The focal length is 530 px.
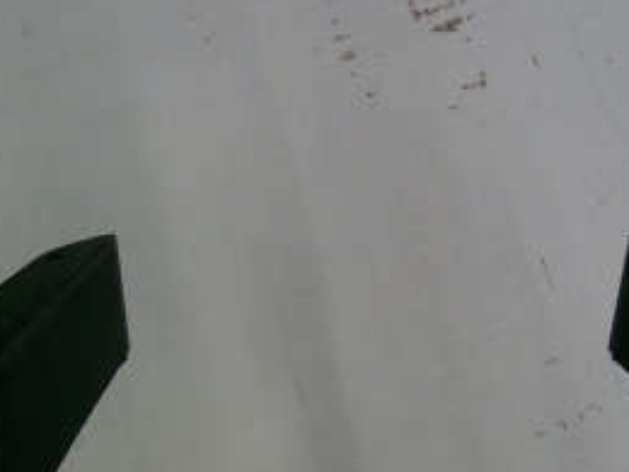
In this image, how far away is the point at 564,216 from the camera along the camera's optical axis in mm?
250

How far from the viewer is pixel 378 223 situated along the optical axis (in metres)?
0.244

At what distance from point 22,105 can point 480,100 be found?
0.218m

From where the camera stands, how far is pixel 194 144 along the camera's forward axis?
0.245 metres

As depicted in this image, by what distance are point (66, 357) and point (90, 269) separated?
0.54 inches

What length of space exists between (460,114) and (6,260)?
0.720ft

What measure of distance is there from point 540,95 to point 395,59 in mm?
75

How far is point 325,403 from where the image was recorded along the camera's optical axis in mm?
229

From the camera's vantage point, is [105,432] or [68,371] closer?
[68,371]

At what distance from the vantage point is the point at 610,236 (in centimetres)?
25.0

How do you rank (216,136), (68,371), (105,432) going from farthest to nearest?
1. (216,136)
2. (105,432)
3. (68,371)

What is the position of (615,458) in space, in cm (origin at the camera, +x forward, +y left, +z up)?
(23.3, -13.4, -9.9)

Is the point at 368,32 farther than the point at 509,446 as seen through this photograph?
Yes

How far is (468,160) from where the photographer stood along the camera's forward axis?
25.1 centimetres

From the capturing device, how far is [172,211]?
0.239 metres

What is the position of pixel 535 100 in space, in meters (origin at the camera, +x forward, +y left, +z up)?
(0.259, -0.111, 0.068)

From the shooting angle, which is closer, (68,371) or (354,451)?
(68,371)

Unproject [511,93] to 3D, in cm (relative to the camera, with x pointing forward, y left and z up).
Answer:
(25.9, -9.8, 7.1)

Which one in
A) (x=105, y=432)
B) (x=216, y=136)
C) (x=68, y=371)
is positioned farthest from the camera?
(x=216, y=136)

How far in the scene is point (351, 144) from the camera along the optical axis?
0.249 m

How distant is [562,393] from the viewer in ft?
0.774

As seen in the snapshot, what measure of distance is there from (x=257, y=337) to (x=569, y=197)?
16.2cm

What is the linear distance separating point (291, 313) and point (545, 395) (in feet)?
0.393
